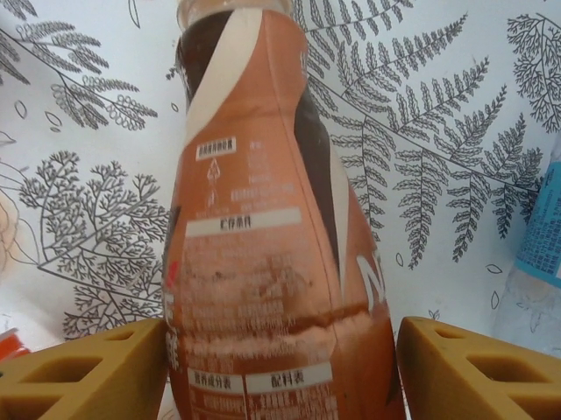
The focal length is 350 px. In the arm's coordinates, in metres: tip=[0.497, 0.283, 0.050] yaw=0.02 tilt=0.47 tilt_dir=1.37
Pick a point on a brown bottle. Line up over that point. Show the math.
Brown bottle: pixel (277, 314)
Where the gripper would land: (283, 334)
Error right in the image ≈ -0.005 m
Error up in the image ≈ 0.014 m
Image right, in the arm's axes = (cos(yaw), sin(yaw)) = (cos(0.02), sin(0.02)) = (1.000, 0.020)
Image up, in the arm's axes = (-sin(yaw), cos(yaw)) = (-0.020, 1.000)
Move = error right · image right + error up · image up = -0.005 · (1.000, 0.020) + 0.014 · (-0.020, 1.000) = (-0.005, 0.014) m
Target = tip + move = (0.497, 0.283) + (-0.005, 0.014) = (0.492, 0.297) m
Length of the move = √((-0.005)² + 0.014²) = 0.015 m
Lined up before moving (within 0.02 m)? 0.015 < 0.02, so yes
